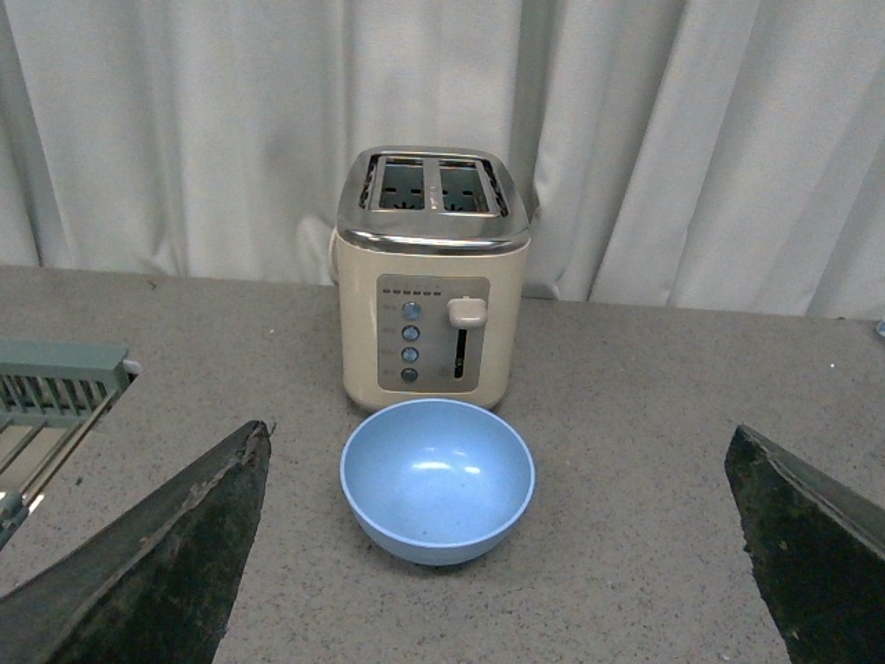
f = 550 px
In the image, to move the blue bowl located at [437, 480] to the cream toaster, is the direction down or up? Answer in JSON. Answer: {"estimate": "up"}
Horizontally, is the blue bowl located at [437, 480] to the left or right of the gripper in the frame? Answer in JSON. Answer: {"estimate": "left"}
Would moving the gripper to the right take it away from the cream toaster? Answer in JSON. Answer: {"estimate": true}
